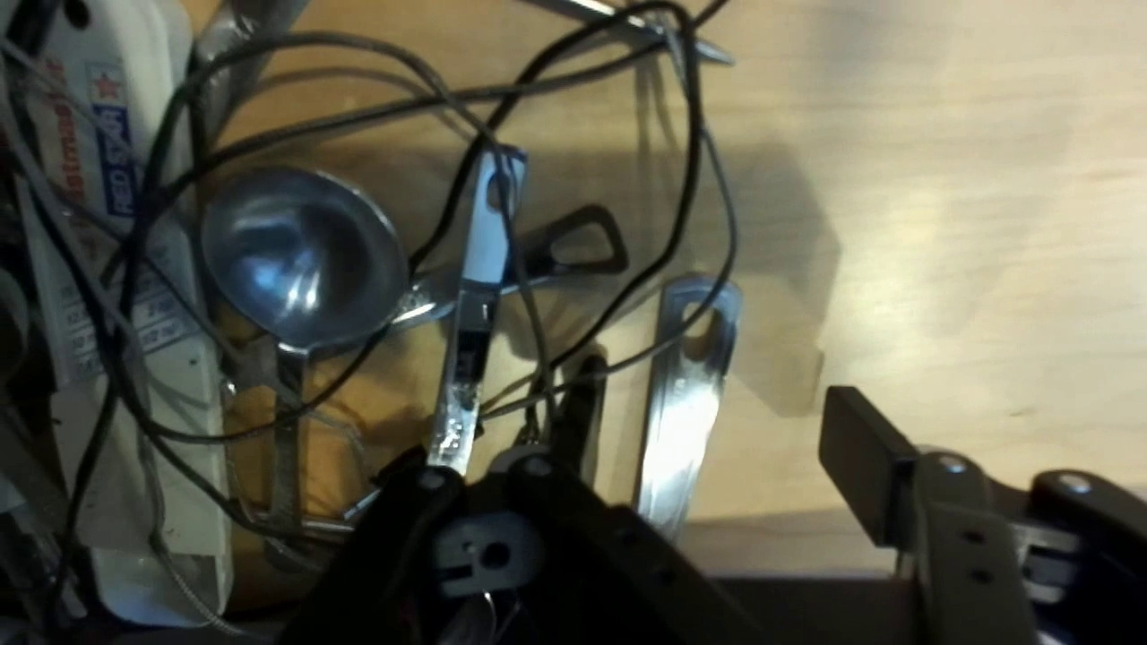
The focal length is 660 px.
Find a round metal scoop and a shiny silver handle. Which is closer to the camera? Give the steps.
Round metal scoop: at (305, 255), depth ≈ 14.9 cm
Shiny silver handle: at (684, 395), depth ≈ 17.7 cm
Comparison: 14.9 < 17.7
Closer to the camera: round metal scoop
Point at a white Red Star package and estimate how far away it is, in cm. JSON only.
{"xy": [134, 296], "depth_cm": 14.8}
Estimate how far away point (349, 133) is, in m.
0.146
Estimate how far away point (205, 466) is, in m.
0.167
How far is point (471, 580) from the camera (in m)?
0.117
